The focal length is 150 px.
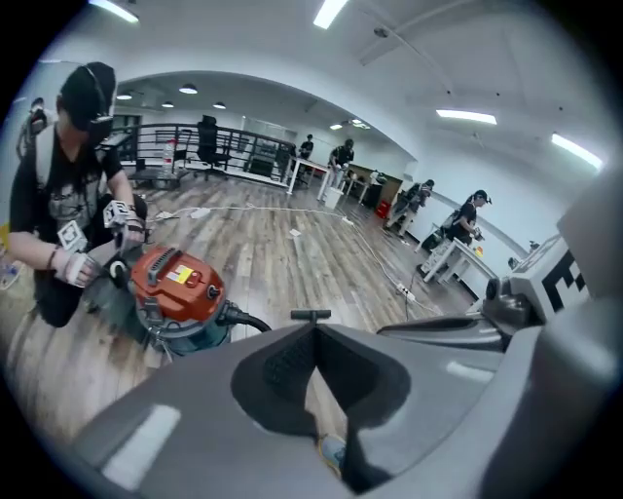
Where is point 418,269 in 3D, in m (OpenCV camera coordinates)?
(1.609, 0.259, 1.994)

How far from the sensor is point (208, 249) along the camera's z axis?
979 millimetres

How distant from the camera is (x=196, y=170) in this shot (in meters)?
2.228

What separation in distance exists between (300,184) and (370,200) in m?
2.401

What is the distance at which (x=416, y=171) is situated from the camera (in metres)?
3.380

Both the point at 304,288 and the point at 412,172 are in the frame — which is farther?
the point at 412,172

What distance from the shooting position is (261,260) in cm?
109.3

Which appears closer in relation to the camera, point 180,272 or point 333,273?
point 180,272

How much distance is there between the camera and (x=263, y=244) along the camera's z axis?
4.173 ft

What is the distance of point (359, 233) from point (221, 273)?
2.054 meters

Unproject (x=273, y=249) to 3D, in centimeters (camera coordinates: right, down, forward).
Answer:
(-36.1, -3.3, 126.6)

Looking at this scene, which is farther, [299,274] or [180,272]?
[299,274]

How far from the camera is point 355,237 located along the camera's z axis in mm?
2145

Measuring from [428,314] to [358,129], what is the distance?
645.4cm

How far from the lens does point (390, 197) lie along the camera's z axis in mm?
4174

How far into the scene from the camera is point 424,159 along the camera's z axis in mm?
3105

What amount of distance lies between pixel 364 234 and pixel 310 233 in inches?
43.91
